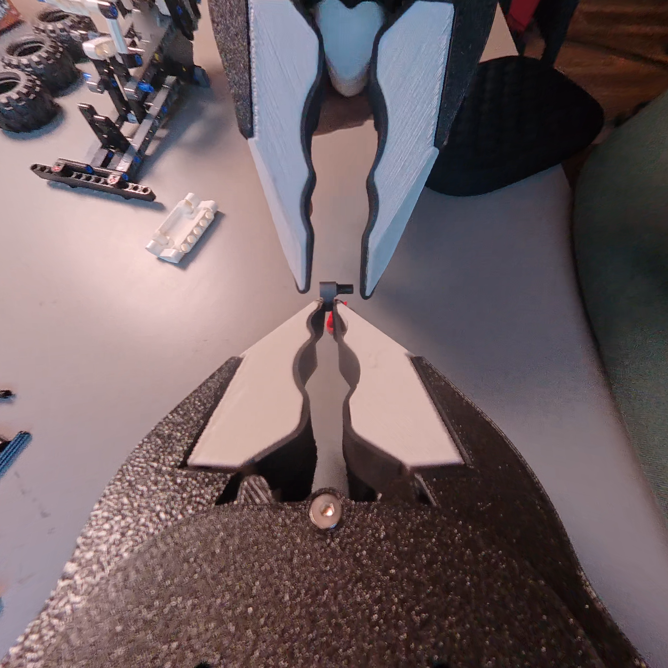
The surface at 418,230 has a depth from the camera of 21 cm.
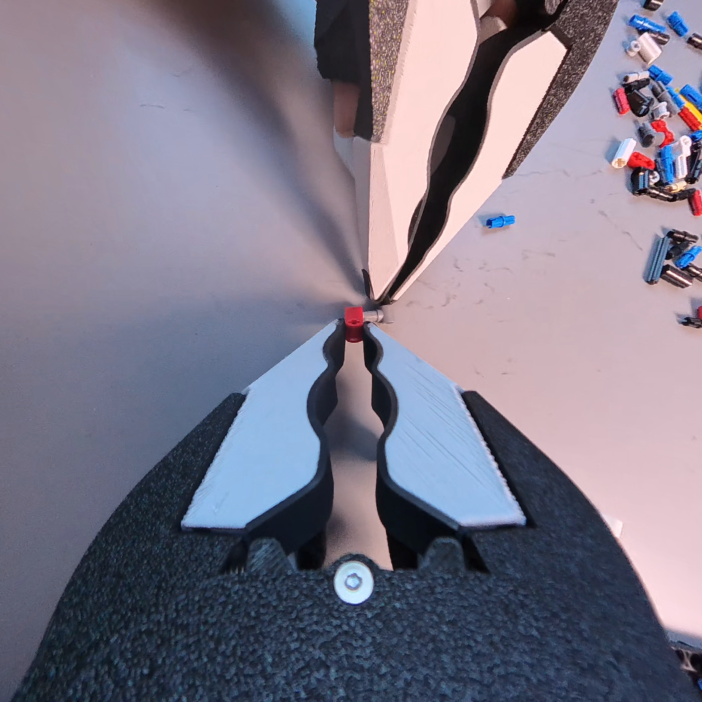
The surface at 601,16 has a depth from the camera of 11 cm.
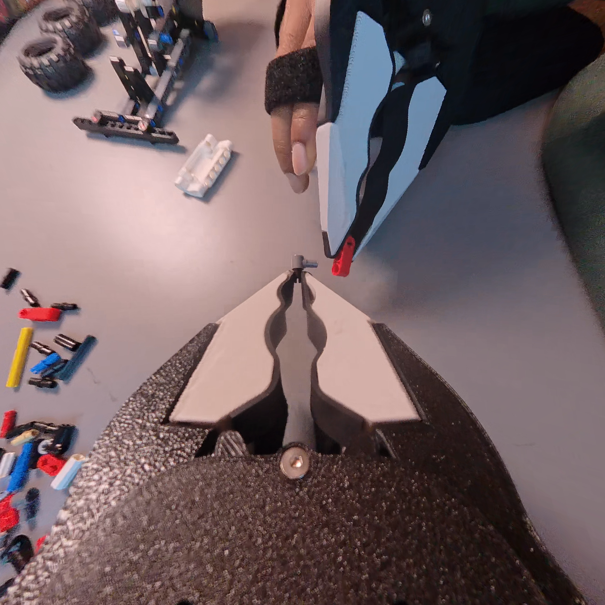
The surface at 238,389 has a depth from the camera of 7 cm.
